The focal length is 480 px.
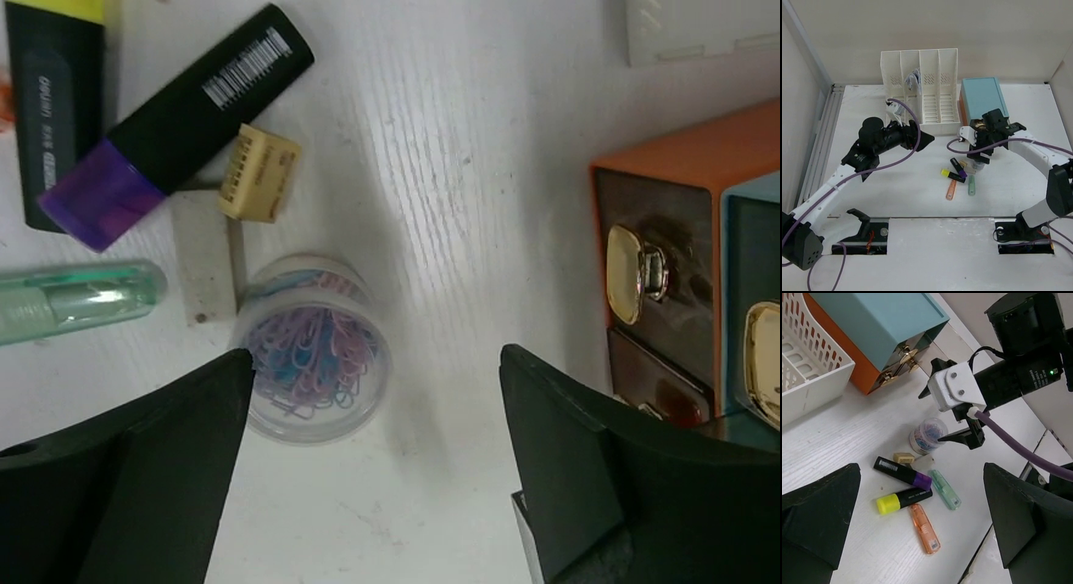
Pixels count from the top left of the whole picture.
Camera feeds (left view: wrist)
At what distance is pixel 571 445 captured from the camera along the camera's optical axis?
0.298 feet

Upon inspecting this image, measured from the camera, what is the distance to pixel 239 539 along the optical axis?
0.256 meters

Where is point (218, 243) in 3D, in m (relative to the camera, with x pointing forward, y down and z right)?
(0.188, -0.021, -0.068)

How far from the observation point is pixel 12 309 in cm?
18.1

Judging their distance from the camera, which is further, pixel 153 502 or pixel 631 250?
pixel 631 250

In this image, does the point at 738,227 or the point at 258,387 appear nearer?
the point at 738,227

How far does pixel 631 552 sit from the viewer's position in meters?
0.069

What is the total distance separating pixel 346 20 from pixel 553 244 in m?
0.130

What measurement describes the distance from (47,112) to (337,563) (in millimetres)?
259

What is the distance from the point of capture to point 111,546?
7.6cm

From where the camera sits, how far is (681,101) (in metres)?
0.209

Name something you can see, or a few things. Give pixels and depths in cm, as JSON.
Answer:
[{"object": "tan eraser", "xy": [260, 174], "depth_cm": 17.3}, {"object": "purple-capped highlighter", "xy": [171, 134], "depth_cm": 16.2}]

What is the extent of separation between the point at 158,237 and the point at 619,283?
18.8 centimetres

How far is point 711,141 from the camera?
18.1 centimetres

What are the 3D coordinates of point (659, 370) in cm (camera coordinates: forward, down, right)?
(20.1, 3.2, 11.2)

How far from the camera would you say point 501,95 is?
0.642 ft

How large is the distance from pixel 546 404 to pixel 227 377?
8.1 centimetres

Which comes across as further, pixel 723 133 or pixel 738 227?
pixel 723 133
